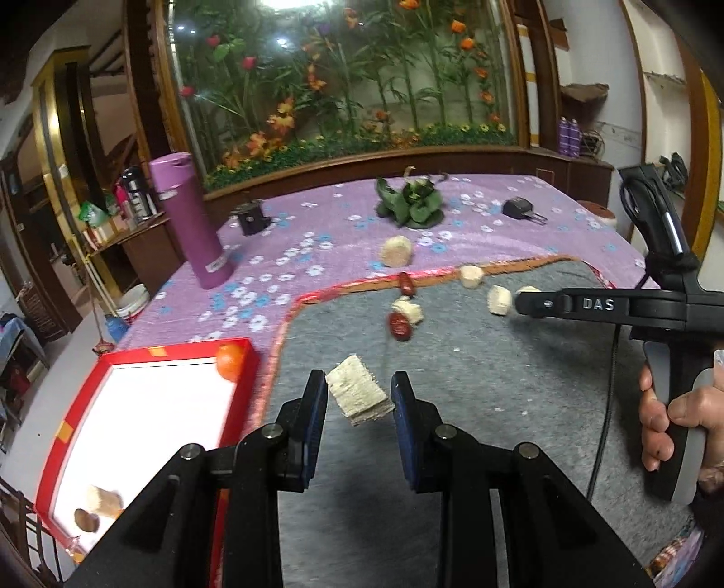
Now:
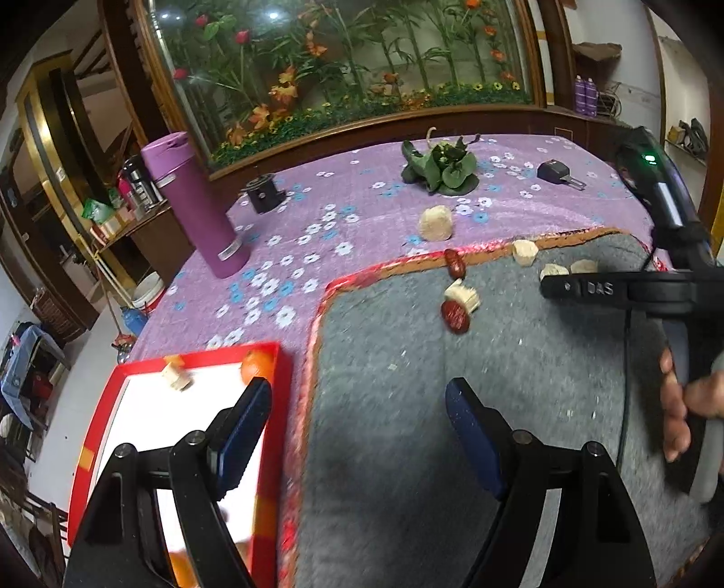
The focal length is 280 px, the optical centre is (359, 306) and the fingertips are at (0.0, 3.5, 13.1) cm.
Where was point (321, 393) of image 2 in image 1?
[279, 383]
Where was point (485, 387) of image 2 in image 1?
[419, 384]
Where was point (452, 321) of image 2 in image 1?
[394, 328]
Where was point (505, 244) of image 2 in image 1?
[455, 270]
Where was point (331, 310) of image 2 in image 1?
[296, 318]
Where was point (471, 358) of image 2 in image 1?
[410, 360]
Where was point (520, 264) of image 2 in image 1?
[465, 286]
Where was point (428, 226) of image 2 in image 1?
[388, 254]
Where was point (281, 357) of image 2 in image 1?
[250, 353]
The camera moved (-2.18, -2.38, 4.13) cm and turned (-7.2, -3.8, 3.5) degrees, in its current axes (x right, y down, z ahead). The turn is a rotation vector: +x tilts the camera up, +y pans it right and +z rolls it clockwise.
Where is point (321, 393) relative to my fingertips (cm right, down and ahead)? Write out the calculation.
Match in image 1: (279, 383)
Lens distortion: small
With the camera's turn undone = (279, 383) rotated by (7.2, 3.8, -3.5) degrees = (304, 349)
Disparity in y = 349 - 393 = -44 px
Pixels from centre = 349 - 306 = 43 px
Depth = (focal length × move down - pixels from centre × move ahead) / disparity = (280 × (-2.38) - 43 × 4.13) / (-44) = (-666.4 - 177.59) / (-44) = -843.99 / (-44) = 19.2 cm
Right of the camera ≈ -2.7 cm
Down from the camera ≈ 6.2 cm
From the fingertips = (right, down, depth) - fingertips = (-2.7, 6.2, 19.2) - (0.0, 3.5, 13.1) = (-2.7, 2.7, 6.1) cm
Is that point where the fingertips would close? no
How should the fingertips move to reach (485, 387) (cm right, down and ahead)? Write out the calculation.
Match in image 1: (419, 384)
Lens distortion: too large to triangulate
Depth by eye ≈ 17.1 cm
Right of the camera ≈ 8.6 cm
Down from the camera ≈ 5.5 cm
From the fingertips = (right, down, depth) - fingertips = (8.6, 5.5, 17.1) - (0.0, 3.5, 13.1) = (8.6, 2.0, 4.0) cm
Is that point where the fingertips would close? no
